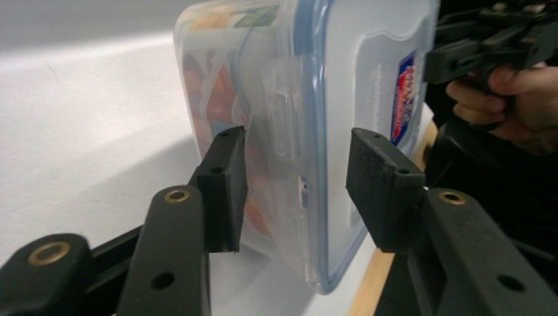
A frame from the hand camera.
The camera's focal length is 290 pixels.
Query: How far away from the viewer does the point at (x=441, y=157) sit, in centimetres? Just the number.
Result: 41.2
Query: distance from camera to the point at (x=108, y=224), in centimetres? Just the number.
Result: 12.6
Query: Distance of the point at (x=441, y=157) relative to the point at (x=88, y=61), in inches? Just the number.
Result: 16.9
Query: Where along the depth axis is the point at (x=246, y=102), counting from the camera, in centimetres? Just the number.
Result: 11.9
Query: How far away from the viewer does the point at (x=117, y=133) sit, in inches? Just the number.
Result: 5.9
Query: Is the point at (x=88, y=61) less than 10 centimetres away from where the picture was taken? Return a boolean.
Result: false
